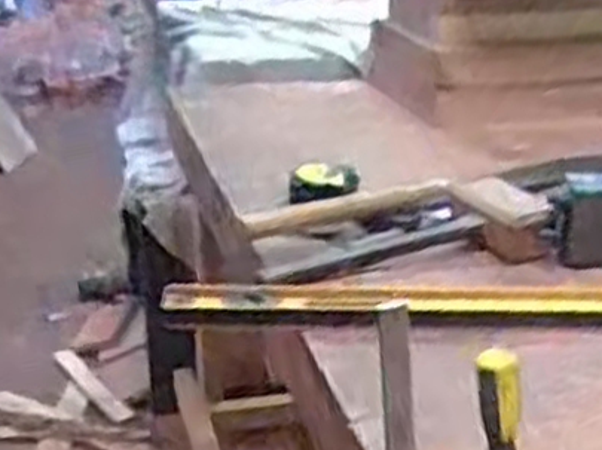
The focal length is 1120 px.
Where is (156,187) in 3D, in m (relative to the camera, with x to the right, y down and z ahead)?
(-0.289, -0.073, 2.294)

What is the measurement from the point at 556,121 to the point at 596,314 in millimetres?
789

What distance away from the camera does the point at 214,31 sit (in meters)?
2.435

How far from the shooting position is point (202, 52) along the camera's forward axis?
2.430m

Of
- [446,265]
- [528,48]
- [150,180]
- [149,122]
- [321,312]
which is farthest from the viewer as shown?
[149,122]

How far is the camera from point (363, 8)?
7.697 feet

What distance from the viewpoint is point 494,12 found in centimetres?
180.5

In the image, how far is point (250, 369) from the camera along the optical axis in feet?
5.395

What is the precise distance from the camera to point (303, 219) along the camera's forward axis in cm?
141.0

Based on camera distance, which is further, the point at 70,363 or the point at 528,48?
the point at 70,363

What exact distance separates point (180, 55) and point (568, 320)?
4.726 ft

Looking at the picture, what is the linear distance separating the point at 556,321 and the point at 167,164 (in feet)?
3.899

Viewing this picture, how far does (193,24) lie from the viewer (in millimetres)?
2430

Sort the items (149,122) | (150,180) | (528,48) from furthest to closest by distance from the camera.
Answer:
(149,122) → (150,180) → (528,48)

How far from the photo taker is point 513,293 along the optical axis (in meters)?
1.264

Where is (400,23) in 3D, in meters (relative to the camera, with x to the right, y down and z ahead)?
(0.178, -0.358, 2.033)

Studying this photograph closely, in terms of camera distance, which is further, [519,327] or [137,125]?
[137,125]

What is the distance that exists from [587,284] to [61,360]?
180.1 cm

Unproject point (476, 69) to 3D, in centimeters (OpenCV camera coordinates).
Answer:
(29.7, -26.3, 191.5)

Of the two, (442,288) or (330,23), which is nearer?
(442,288)

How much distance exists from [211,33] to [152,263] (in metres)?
0.661

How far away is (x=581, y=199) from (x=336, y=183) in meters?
0.340

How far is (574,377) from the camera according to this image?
3.678 ft
